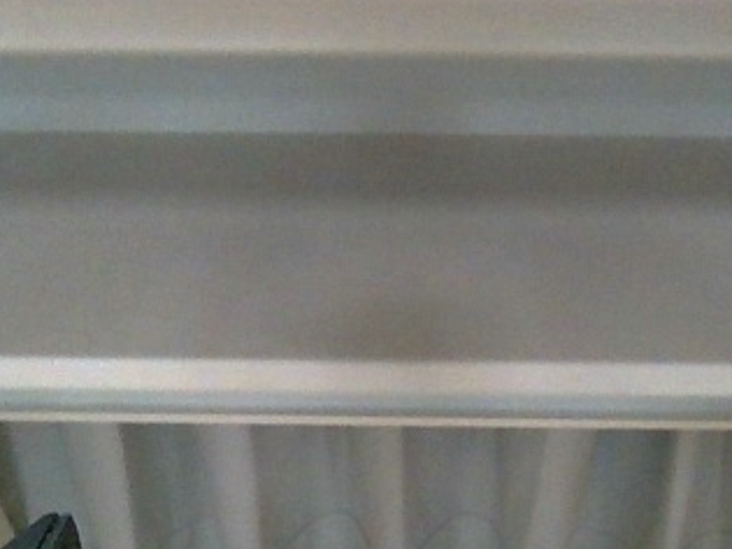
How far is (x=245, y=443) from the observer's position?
2.595 ft

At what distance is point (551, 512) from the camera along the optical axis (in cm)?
80.9

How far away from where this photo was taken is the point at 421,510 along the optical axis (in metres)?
0.843

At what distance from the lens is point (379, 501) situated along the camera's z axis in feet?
2.678
